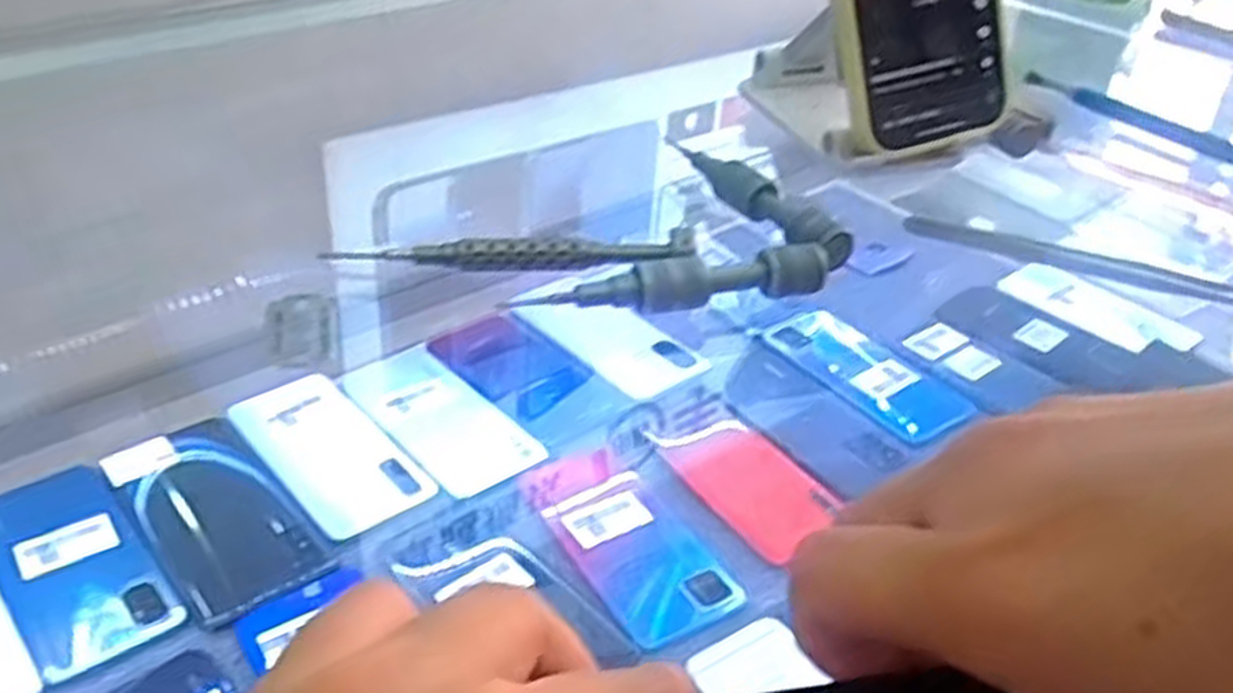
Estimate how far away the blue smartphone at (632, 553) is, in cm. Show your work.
Edge pixels: (596, 486), (698, 631)
Actual span across the view ~ 10.6 cm
Span in pixels = sqrt((698 - 596)**2 + (631 - 486)**2) = 177 px
Focal length ~ 1030 px
Depth = focal length * actual span / span in pixels = 1030 * 10.6 / 177 = 61.7 cm
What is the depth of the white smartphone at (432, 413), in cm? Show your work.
Edge pixels: (382, 358), (506, 480)
Actual span across the view ~ 12.1 cm
Span in pixels = sqrt((506 - 382)**2 + (480 - 358)**2) = 174 px
Depth = focal length * actual span / span in pixels = 1030 * 12.1 / 174 = 71.6 cm
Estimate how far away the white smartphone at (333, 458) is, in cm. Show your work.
Edge pixels: (273, 390), (389, 519)
Actual span across the view ~ 11.5 cm
Span in pixels = sqrt((389 - 273)**2 + (519 - 390)**2) = 173 px
Depth = focal length * actual span / span in pixels = 1030 * 11.5 / 173 = 68.5 cm
